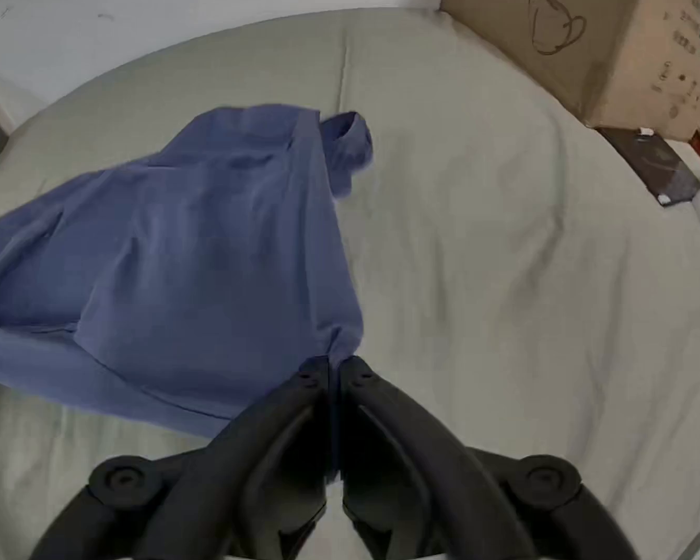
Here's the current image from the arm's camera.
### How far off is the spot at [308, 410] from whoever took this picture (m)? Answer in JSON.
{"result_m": 0.082}

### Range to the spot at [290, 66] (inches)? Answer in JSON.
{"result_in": 14.4}

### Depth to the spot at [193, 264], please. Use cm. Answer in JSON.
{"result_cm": 19.3}

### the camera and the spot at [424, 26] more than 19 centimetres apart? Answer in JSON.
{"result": true}

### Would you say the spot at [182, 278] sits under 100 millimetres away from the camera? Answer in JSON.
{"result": false}

